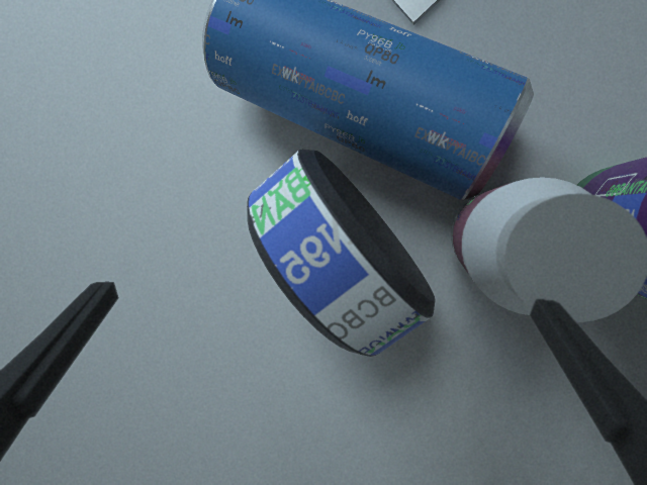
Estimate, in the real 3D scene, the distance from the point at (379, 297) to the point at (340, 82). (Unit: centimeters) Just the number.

8.4

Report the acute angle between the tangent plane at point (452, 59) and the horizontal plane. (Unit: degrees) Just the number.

43

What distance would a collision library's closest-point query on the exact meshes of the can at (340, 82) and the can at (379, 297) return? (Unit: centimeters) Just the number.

0.9

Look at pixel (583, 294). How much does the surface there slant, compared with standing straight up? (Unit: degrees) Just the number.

90

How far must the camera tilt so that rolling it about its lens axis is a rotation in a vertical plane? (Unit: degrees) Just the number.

76

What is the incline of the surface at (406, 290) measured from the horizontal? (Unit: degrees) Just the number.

57

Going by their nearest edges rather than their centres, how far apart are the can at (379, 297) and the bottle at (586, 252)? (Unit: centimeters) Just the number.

1.6

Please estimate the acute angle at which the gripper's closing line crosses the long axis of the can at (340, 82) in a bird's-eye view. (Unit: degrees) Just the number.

24

